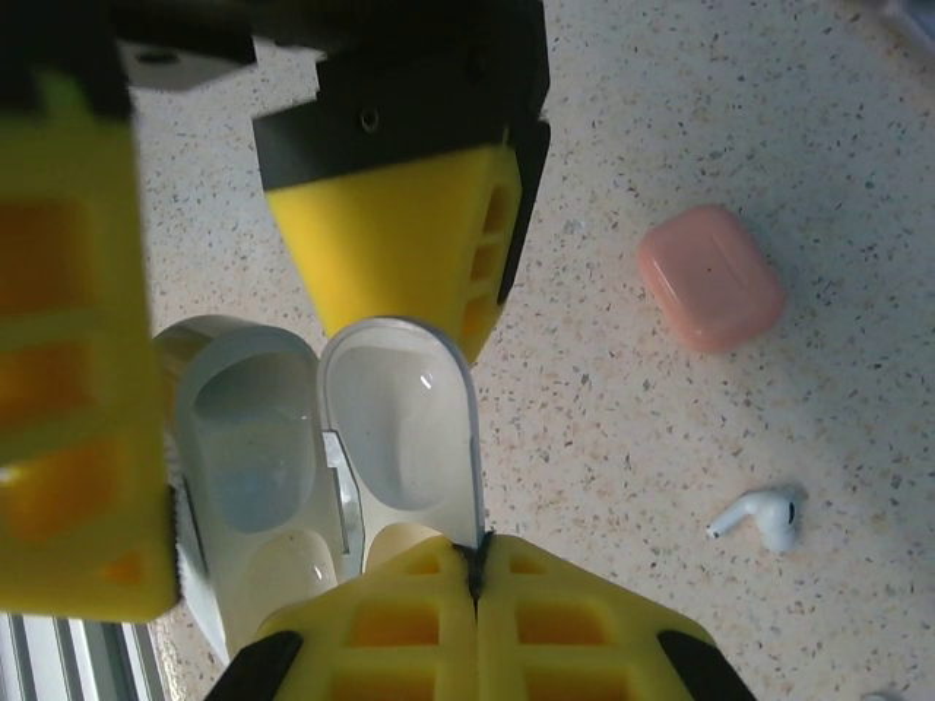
Prompt: To find the white earbud at pixel (775, 507) in a copy of this photo flipped top-to-bottom, should you look on the left or right? Return JSON.
Response: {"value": "right"}

Prompt: To centre the white earbud at pixel (775, 507) by trimming the frame, which side should I trim, left or right? Return JSON.
Response: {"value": "left"}

